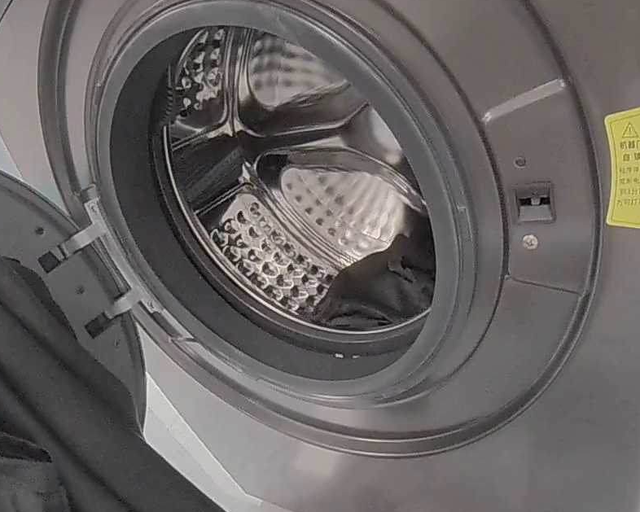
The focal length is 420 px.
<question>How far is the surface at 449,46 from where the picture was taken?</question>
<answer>Around 18.1 centimeters.</answer>
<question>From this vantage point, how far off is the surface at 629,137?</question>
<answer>Around 15.0 centimeters.</answer>
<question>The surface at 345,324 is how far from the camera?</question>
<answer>Around 44.1 centimeters.</answer>
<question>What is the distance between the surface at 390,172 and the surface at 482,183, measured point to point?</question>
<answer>Around 34.3 centimeters.</answer>
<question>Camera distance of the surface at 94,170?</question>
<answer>Around 37.2 centimeters.</answer>
